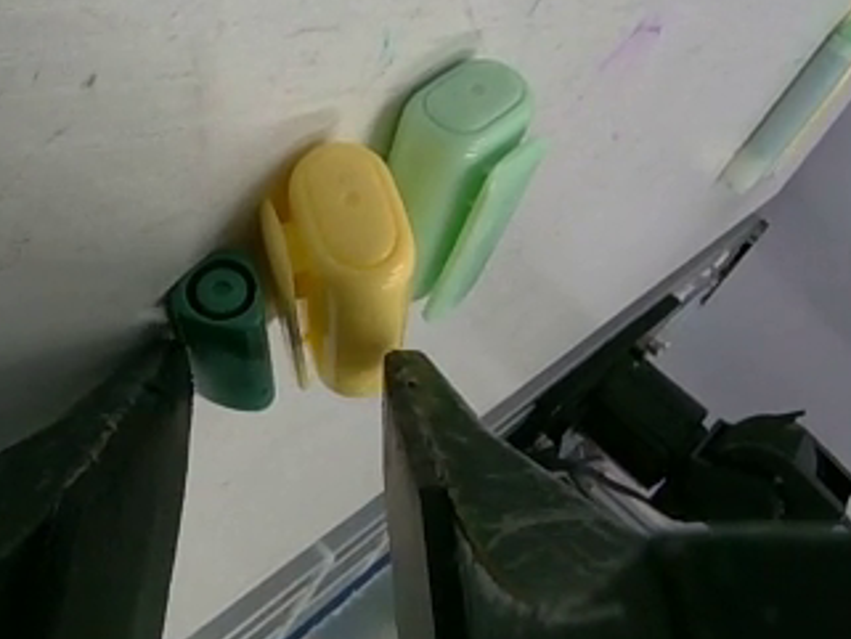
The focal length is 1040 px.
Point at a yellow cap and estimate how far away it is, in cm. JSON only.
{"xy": [335, 229], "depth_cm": 13.3}
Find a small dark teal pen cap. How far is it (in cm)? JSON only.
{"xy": [218, 308], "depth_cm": 13.9}
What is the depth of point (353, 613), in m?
0.519
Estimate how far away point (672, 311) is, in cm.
68.3
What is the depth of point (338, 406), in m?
0.242
